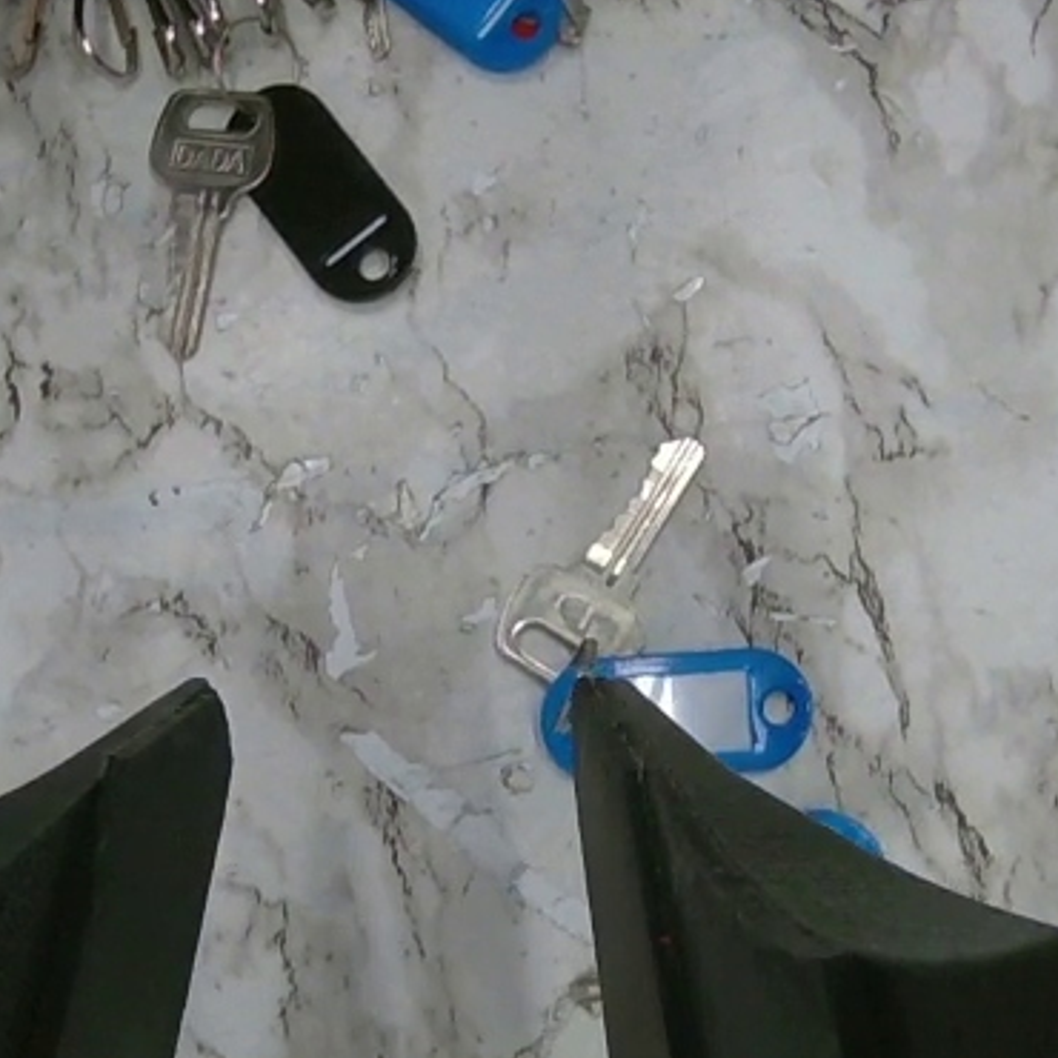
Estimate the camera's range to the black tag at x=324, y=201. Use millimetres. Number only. 211
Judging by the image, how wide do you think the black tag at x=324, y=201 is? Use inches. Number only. 0.8
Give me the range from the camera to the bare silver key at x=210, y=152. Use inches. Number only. 8.4
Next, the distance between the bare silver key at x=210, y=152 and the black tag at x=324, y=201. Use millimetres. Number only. 25
